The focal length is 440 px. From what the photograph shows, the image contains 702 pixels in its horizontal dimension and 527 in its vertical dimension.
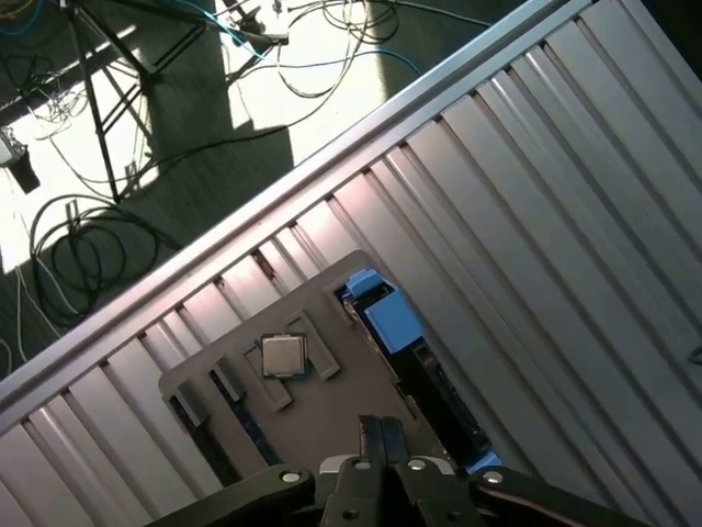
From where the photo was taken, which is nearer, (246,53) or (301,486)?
(301,486)

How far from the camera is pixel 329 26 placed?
1225mm

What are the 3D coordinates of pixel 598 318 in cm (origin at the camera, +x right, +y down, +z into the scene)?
(21.9, 4.4, 38.2)

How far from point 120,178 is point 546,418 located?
1221mm

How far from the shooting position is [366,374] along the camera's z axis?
365mm

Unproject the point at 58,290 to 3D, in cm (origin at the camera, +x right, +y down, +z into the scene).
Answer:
(-80.9, 5.8, 118.8)

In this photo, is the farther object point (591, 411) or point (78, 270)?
point (78, 270)

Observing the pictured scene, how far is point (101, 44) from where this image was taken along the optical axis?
1.20 m

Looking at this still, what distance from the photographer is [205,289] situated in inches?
14.60

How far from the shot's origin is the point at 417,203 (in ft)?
1.25

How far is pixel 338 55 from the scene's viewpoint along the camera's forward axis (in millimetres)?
1225

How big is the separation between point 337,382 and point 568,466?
0.22 meters

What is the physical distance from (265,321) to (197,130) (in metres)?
1.02

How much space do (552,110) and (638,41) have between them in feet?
0.34

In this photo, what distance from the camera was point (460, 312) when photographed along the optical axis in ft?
1.24

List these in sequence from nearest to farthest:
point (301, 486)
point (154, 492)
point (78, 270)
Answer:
point (301, 486), point (154, 492), point (78, 270)

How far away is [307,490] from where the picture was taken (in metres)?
0.10

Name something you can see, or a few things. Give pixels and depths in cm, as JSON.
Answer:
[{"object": "disk", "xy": [392, 322], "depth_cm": 21.6}, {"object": "small square chip", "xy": [284, 357], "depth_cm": 35.1}]
